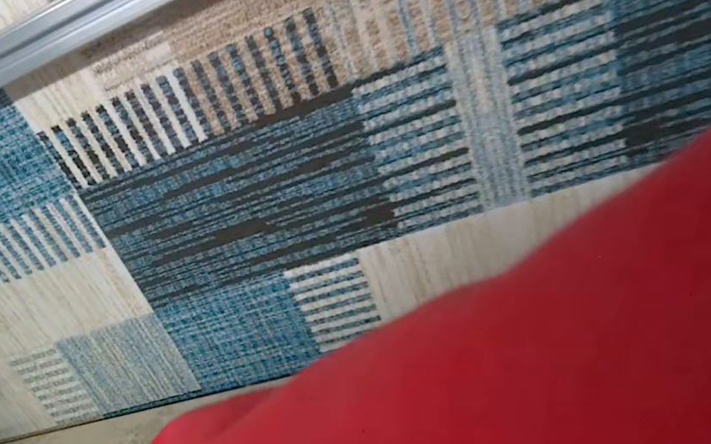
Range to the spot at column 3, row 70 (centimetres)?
about 36.2cm
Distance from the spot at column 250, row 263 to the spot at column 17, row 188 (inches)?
about 8.9in
